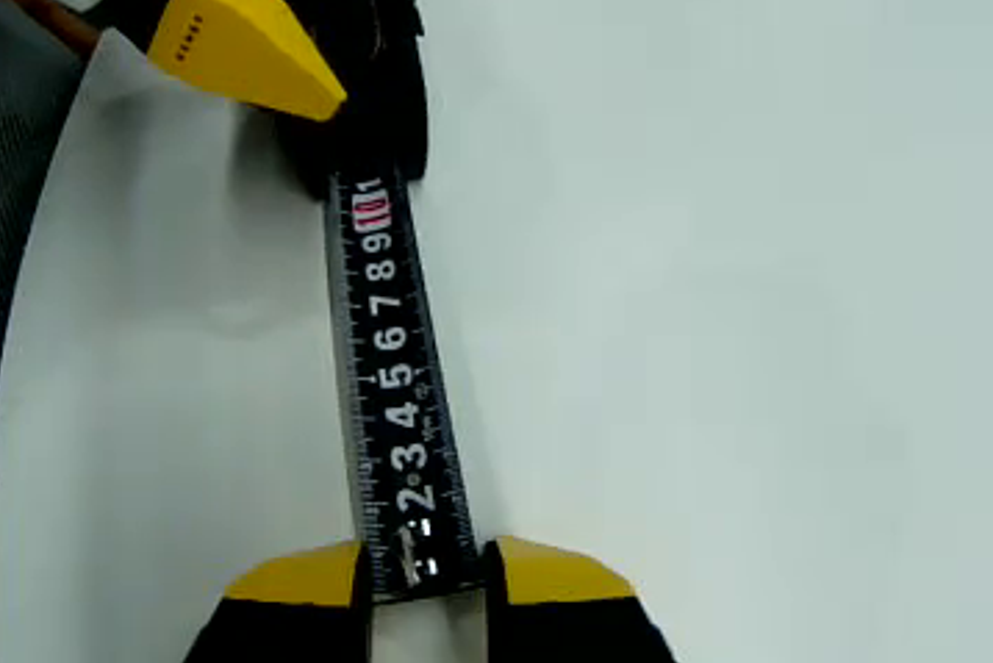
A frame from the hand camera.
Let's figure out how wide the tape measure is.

2.4 cm

